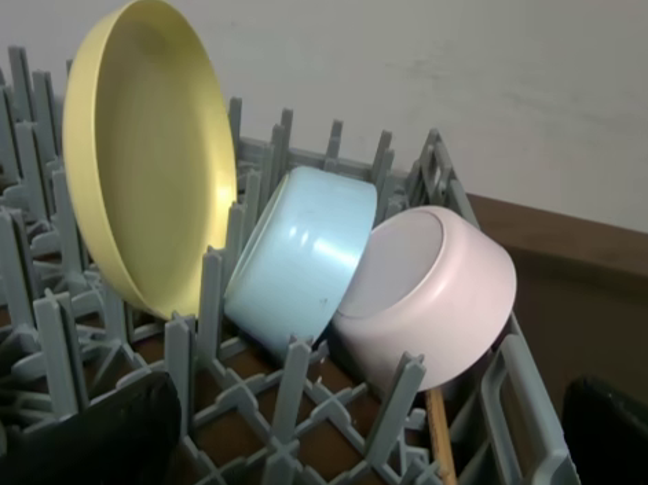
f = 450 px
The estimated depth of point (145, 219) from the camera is 26.7 centimeters.
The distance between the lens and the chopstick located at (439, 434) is 25.4 centimeters.
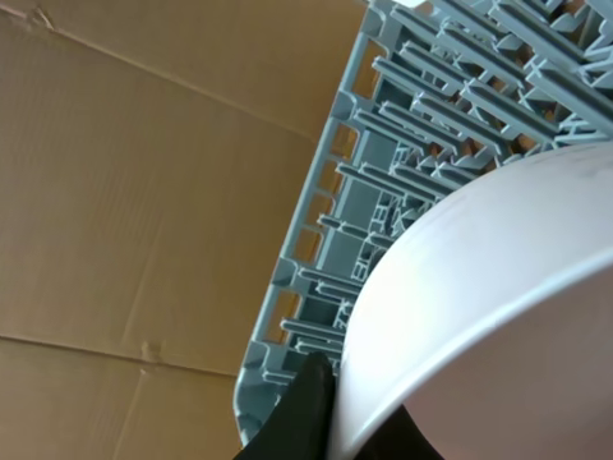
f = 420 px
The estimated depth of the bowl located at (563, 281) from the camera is 5.3 centimeters.
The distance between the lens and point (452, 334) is 6.0 centimeters.
